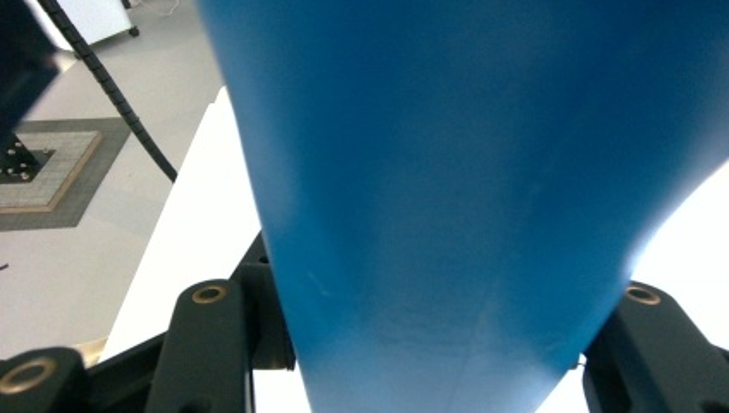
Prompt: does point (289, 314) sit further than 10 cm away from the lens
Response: No.

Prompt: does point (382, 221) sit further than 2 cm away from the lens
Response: Yes.

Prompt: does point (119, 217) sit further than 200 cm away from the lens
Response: No.

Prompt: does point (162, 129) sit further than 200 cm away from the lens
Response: No.

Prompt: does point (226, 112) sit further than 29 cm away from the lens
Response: Yes.

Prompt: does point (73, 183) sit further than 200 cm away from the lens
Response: No.

